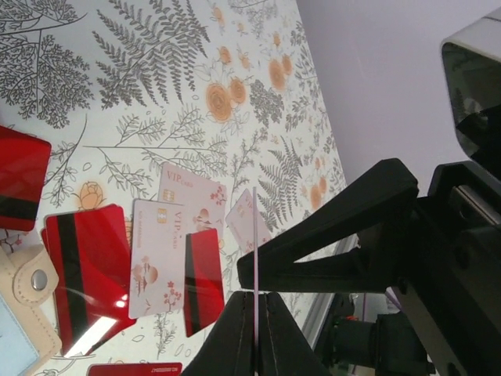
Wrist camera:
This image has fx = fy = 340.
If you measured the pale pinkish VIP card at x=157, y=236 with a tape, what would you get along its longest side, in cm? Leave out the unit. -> 8.6
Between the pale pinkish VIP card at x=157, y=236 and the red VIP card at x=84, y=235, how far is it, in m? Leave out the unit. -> 0.061
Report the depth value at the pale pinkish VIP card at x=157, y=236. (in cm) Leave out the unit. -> 26.7
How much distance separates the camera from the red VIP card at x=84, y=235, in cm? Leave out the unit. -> 21.8
